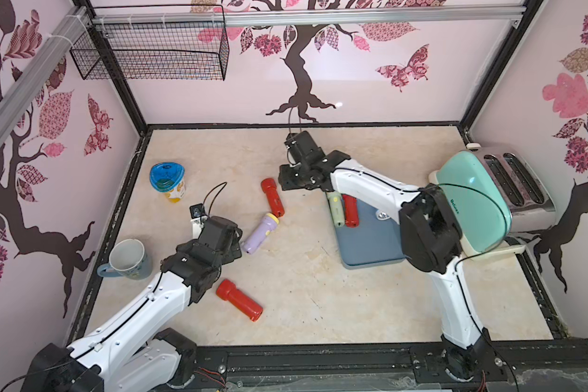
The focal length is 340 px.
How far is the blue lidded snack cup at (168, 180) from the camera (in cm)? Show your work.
Edges: (168, 160), (168, 201)
True span ≈ 12.0 cm
Span in the image = 201 - 160 = 41 px
Depth = focal length * true span / span in the image = 340 * 12.0 / 41 = 99.5 cm
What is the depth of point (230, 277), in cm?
88.4
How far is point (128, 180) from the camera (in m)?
1.144
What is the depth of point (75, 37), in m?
0.843
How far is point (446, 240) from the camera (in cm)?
57.8
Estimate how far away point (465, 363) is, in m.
0.656
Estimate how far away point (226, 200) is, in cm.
104.8
